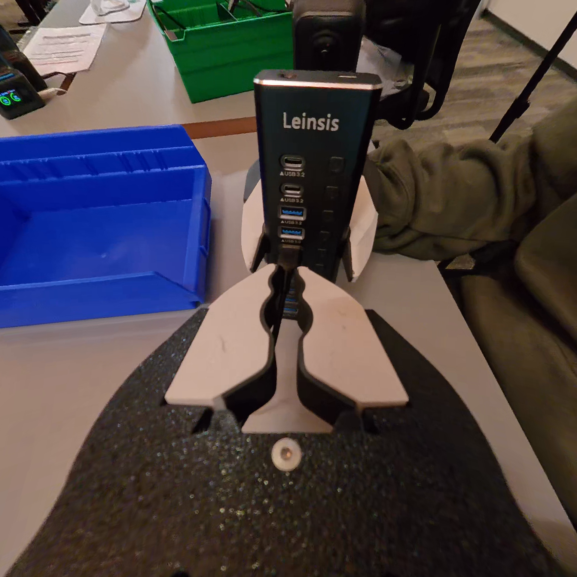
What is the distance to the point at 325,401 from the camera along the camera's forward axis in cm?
6.9

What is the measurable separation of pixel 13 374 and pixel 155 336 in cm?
14.9

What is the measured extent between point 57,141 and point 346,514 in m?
0.438

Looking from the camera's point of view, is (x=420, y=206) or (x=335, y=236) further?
(x=420, y=206)

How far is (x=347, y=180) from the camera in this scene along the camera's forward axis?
117 mm

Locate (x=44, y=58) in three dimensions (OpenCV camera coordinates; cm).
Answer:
(-58.0, -54.7, 57.5)

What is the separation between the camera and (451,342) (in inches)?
10.48

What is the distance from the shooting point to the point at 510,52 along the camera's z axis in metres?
2.116

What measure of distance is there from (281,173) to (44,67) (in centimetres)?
83.5

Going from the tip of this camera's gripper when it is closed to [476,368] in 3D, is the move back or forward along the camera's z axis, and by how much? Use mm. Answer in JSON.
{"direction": "forward", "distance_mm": 110}

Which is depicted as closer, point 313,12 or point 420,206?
point 313,12

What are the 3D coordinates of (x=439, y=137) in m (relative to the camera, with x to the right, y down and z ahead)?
(0.991, -0.991, 1.591)

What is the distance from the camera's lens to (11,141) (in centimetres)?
28.6

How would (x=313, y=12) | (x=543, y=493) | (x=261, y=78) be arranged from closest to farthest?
(x=261, y=78) → (x=313, y=12) → (x=543, y=493)

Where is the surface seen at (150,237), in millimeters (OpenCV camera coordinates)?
(-195, -72, 342)

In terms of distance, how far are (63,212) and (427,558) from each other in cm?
51.4

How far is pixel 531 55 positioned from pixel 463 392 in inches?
133.20

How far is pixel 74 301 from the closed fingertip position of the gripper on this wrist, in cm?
22.1

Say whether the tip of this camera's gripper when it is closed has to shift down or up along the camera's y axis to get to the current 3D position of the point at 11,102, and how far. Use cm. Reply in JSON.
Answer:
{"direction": "up", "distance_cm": 33.1}

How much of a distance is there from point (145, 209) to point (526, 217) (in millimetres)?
505

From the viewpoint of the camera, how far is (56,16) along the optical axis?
701 millimetres

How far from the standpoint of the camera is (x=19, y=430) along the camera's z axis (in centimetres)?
23.6

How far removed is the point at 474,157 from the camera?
0.926ft

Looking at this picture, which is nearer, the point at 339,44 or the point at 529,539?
the point at 529,539

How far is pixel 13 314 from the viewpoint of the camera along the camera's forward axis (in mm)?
243

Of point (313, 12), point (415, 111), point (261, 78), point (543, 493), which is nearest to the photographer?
point (261, 78)

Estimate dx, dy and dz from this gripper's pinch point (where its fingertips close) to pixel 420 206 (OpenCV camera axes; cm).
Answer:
(14.5, -7.9, 12.2)
